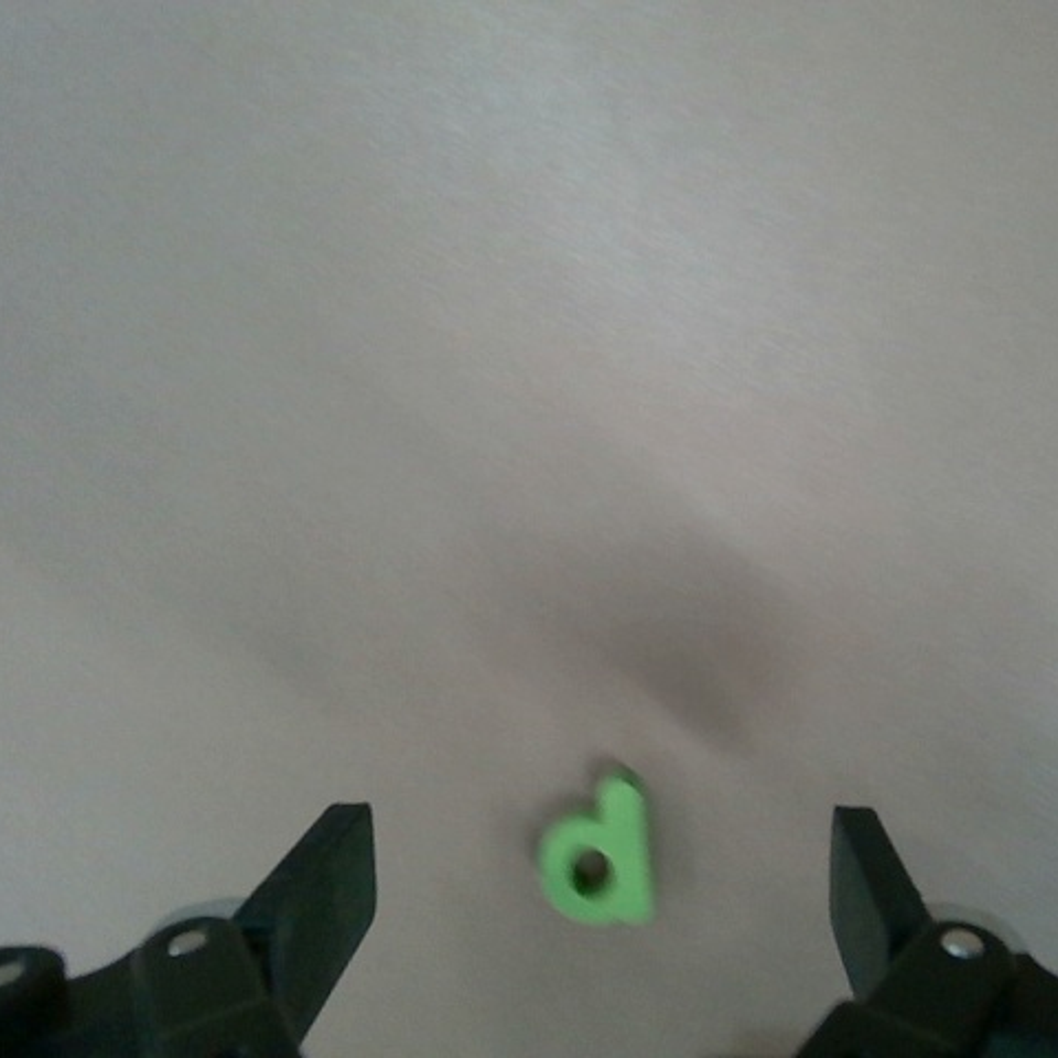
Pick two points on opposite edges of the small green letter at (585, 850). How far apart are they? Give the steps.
Real size ≈ 2.6 cm
Edge pixels: (537, 854), (647, 846)
Size in pixels = sqrt((647 - 537)^2 + (854 - 846)^2) = 110 px
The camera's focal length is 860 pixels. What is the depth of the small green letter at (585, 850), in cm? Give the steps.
Distance from the camera = focal length * real size / size in pixels = 860 * 2.6 / 110 = 20.3 cm
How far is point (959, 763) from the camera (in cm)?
18.6
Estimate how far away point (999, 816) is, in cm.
18.6
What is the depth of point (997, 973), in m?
0.10
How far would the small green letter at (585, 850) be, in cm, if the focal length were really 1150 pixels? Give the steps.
Distance from the camera = focal length * real size / size in pixels = 1150 * 2.6 / 110 = 27.2 cm
